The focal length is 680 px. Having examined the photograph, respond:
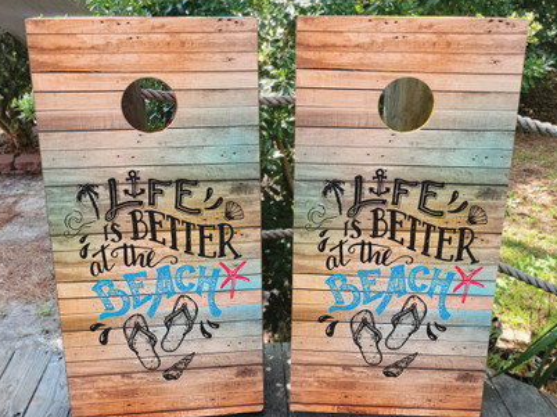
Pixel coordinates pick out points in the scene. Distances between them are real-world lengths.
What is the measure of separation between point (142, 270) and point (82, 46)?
0.63 m

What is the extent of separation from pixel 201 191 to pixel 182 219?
0.10m

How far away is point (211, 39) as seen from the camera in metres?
1.79

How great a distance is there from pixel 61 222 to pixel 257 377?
738 millimetres

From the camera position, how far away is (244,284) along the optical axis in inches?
77.9

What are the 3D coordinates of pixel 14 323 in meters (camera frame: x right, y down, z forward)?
(-1.67, 0.73, 4.26)

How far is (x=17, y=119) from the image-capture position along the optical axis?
765 cm

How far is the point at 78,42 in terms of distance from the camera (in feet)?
5.78

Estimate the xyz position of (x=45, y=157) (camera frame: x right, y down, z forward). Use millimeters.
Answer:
(-622, -136, 1824)

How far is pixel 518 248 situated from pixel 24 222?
416cm

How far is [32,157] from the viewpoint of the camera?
760cm

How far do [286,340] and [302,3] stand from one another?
4.88 ft

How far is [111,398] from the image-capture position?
203cm

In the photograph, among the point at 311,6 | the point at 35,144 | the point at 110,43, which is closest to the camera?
the point at 110,43

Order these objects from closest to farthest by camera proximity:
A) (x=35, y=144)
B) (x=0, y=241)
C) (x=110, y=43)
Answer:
(x=110, y=43) < (x=0, y=241) < (x=35, y=144)

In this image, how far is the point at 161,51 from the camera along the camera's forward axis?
1774mm

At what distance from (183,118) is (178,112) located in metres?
0.02

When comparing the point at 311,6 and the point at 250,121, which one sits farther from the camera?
the point at 311,6

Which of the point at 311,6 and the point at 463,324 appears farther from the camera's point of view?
the point at 311,6

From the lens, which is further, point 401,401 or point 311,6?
point 311,6

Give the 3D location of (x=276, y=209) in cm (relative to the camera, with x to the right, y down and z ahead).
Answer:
(-1, 1, 286)

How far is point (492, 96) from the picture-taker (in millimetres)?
1818

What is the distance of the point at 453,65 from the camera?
5.89 feet
